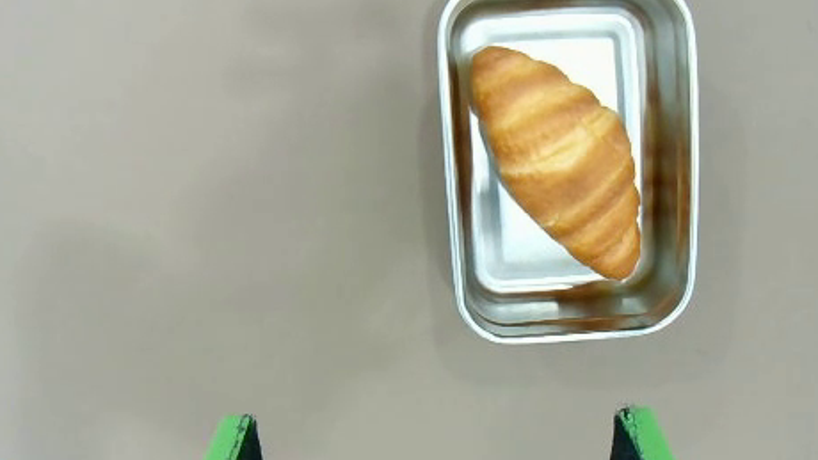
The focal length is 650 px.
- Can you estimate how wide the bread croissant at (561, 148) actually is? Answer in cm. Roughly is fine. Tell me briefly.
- About 7 cm, judging by the image.
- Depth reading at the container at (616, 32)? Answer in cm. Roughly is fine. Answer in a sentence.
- The container at (616, 32) sits about 33 cm away.
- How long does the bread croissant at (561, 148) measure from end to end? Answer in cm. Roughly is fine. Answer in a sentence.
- It measures roughly 13 cm.
